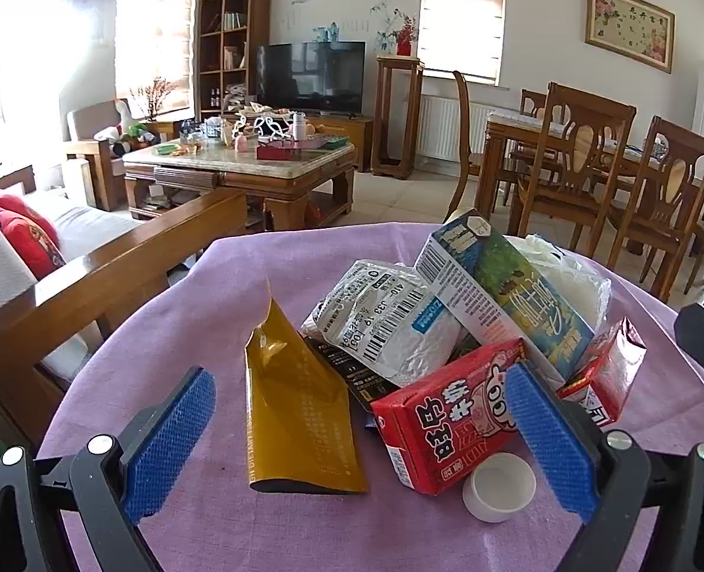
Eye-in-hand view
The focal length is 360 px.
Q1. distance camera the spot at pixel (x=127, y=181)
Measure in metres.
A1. Maybe 2.10 metres.

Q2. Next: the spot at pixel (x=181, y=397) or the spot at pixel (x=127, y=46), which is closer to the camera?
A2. It looks like the spot at pixel (x=181, y=397) is nearer.

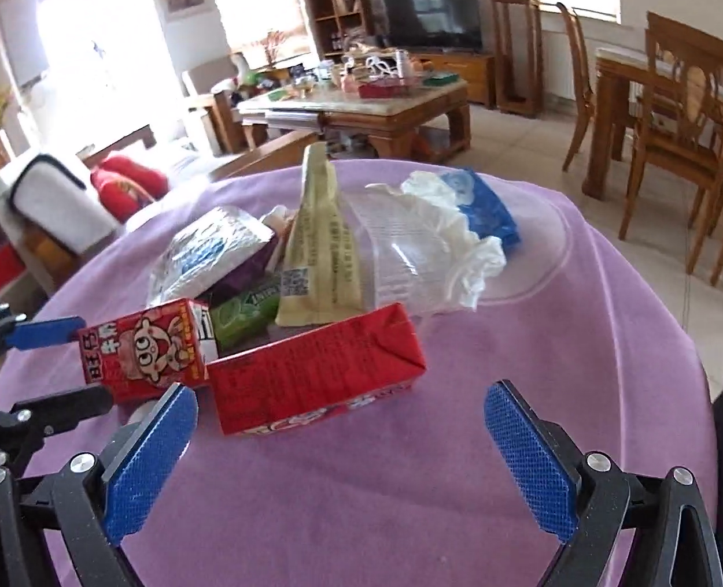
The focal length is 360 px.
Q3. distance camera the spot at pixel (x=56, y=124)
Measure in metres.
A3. Maybe 2.02 metres.

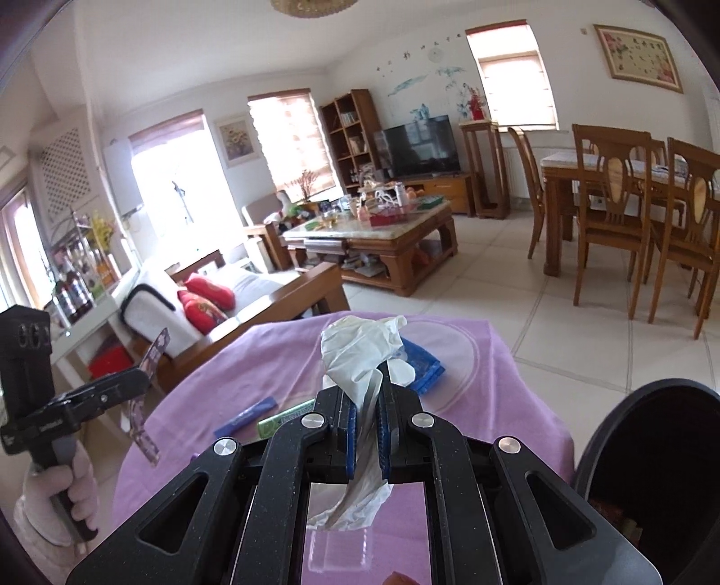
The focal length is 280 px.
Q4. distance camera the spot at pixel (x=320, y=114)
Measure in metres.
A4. Maybe 3.78 metres.

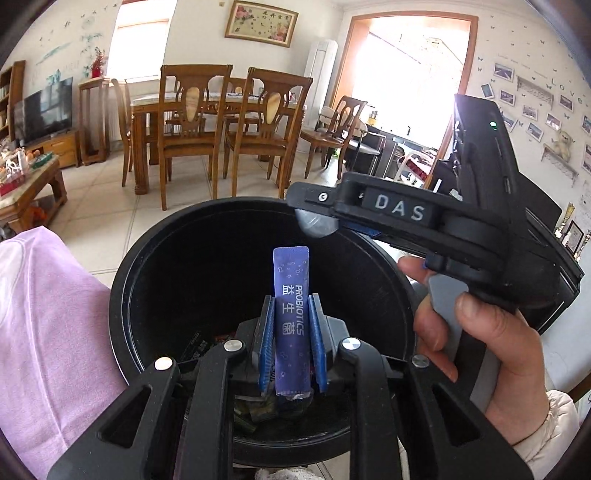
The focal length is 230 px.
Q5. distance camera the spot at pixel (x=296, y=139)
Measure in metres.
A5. Maybe 1.73 metres.

